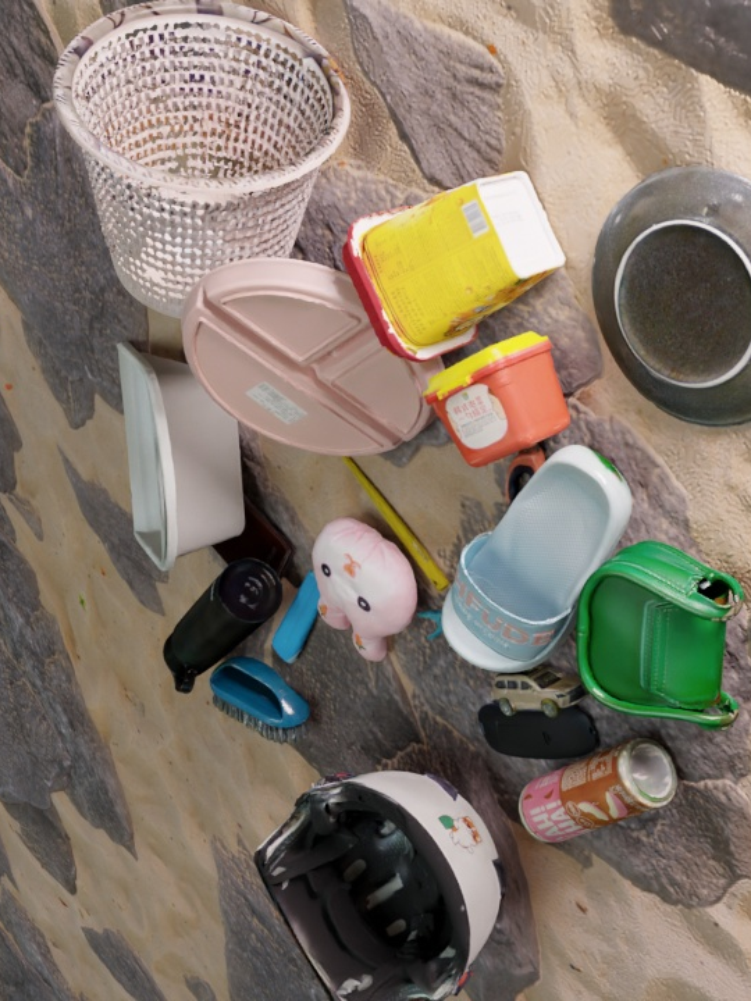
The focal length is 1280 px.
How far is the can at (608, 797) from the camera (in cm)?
106.0
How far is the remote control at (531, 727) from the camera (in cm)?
111.9
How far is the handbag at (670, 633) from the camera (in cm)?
94.1
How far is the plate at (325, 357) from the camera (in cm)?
105.5
